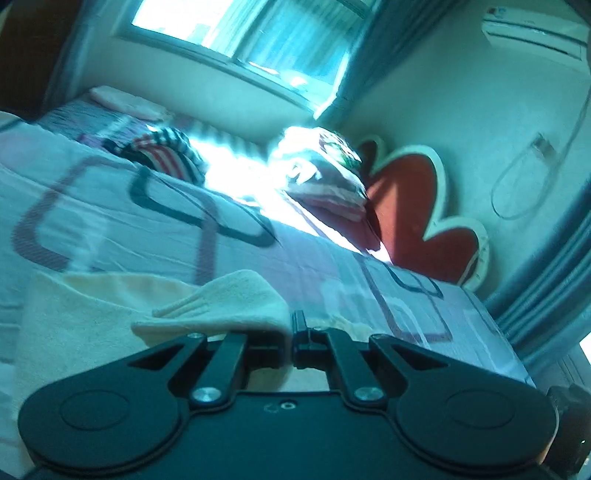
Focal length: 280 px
- Camera-to-patterned bedspread located at (x=111, y=207) range? Measure in m. Use a full sentence.
- The picture puts the patterned bedspread located at (x=111, y=207) at a depth of 0.307 m.
- Tell me the distance from the camera to the striped garment located at (x=163, y=151). Measure in m. Use a full sentence.
- The striped garment located at (x=163, y=151) sits 0.771 m from the camera.
- Point (x=121, y=244) is how far from the camera? Measure in m. Tell me briefly.
- In camera coordinates, point (x=121, y=244) has a depth of 0.277 m.
- Work out how far point (x=290, y=86) is from the camera's viewpoint. Measure in m. Tell me briefly.
- The range from the camera to point (x=290, y=86) is 1.801 m.
- Which is the more faraway one, point (x=164, y=448) or point (x=290, y=149)? Use a full sentence.
- Comparing how far point (x=164, y=448) and point (x=290, y=149) are from the camera, the farther is point (x=290, y=149).
- Estimate the distance from the camera to point (x=454, y=231). Measure in m. Use a full sentence.
- Seen from the camera, point (x=454, y=231) lies at a depth of 1.142 m.
- How do point (x=119, y=122) and point (x=296, y=78) compare, which is closer to the camera? Use a full sentence.
- Of point (x=119, y=122) and point (x=296, y=78), the one in front from the camera's view is point (x=119, y=122).
- What is the direct line distance between the patterned bedspread located at (x=111, y=207) and point (x=296, y=78)? Measure in m. Use a full sentence.
- Taking depth into account, the patterned bedspread located at (x=111, y=207) and point (x=296, y=78) are 2.105 m apart.
